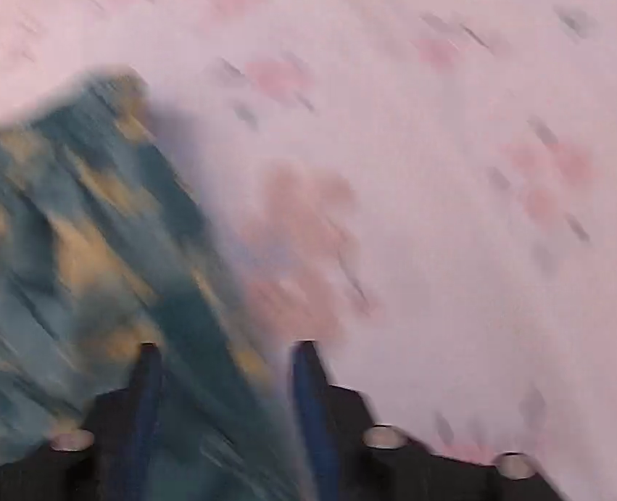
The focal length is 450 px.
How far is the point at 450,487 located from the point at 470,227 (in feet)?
0.389

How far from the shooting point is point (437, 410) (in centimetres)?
16.1

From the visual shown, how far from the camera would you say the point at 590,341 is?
0.493 ft

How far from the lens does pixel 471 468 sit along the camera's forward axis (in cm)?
7.7

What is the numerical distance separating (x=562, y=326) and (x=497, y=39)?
0.131m

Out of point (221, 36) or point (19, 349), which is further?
point (221, 36)

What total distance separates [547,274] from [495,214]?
0.106 ft

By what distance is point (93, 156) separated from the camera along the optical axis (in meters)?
0.178

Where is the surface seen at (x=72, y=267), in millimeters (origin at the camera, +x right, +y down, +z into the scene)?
(-91, 7, 157)

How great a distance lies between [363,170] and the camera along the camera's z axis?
0.618ft

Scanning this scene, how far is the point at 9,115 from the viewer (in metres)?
0.245

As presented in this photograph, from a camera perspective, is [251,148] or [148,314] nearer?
[148,314]

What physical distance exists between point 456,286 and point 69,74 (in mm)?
255

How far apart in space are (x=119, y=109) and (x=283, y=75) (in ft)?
0.264

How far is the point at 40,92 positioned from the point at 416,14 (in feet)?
0.774

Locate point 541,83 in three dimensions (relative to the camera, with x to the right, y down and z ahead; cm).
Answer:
(11.0, -7.4, 17.5)

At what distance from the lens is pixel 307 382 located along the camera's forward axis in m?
0.102

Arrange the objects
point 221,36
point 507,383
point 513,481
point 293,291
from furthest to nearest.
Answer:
point 221,36 > point 293,291 > point 507,383 > point 513,481

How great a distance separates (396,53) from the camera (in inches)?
7.67

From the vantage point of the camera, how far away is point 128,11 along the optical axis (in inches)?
9.52

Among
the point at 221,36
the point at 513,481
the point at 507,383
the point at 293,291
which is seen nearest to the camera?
the point at 513,481

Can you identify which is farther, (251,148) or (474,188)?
(251,148)

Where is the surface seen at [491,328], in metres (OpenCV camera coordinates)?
(0.072, 0.030, 0.162)
